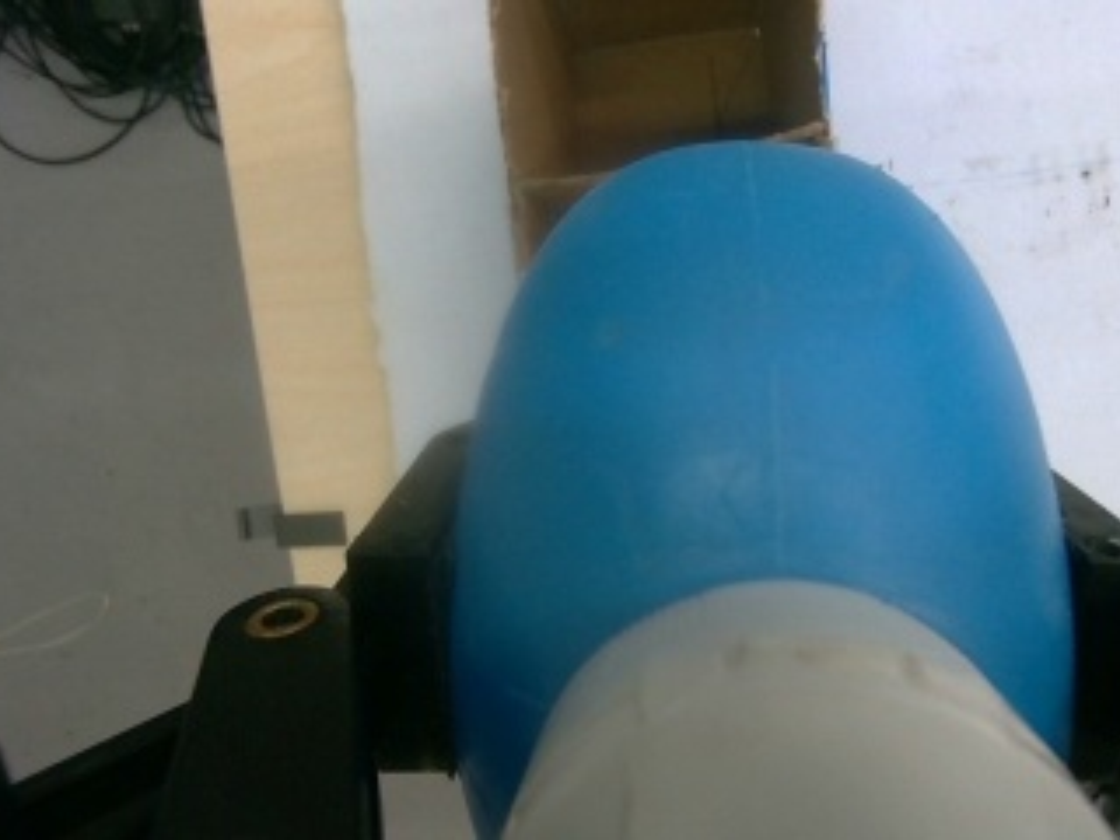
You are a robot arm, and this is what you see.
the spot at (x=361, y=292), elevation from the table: 0.0 centimetres.
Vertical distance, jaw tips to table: 29.9 centimetres.
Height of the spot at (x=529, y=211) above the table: 17.1 centimetres.
